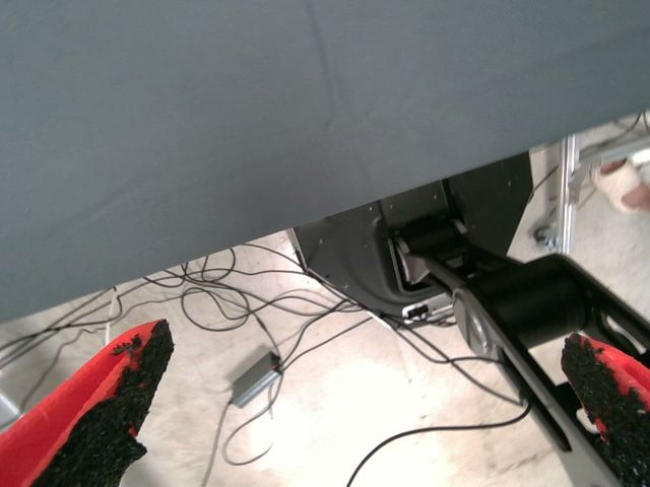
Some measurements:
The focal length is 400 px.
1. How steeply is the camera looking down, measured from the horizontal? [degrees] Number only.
62
